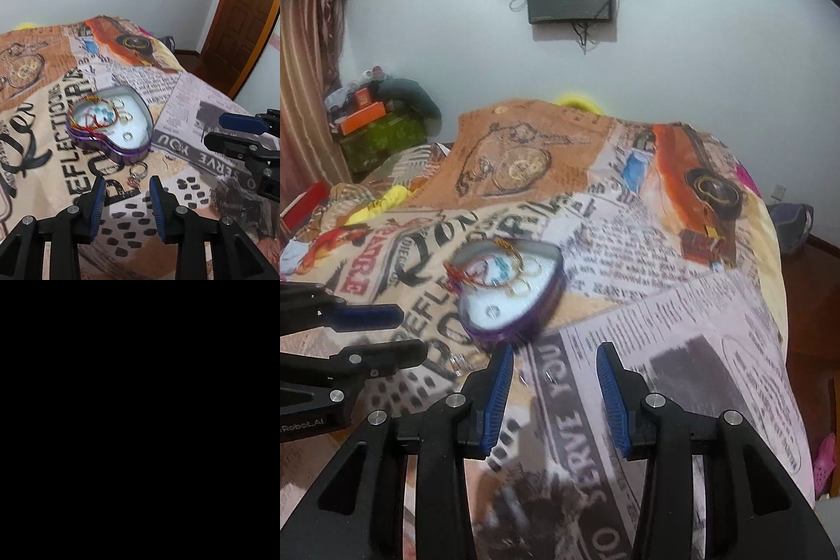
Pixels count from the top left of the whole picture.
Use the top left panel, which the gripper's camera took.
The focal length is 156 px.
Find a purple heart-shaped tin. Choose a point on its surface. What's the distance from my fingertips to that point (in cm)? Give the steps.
Where the fingertips would meet: pixel (127, 182), depth ≈ 13.1 cm
Purple heart-shaped tin: pixel (111, 128), depth ≈ 17.2 cm
Forward = object depth − fingertip depth = 17.2 − 13.1 = 4.1 cm
Right of the fingertips ≈ -1.8 cm
Down from the fingertips ≈ -5.0 cm
Total distance = √(forward² + right² + down²) = √(4.1² + (-1.8)² + (-5.0)²) = 6.7 cm
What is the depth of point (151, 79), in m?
0.262
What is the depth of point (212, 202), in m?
0.145
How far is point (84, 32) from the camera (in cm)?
53.3
